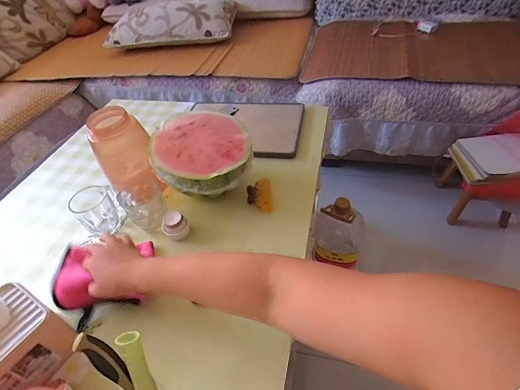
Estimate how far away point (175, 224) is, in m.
0.582
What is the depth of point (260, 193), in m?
0.639
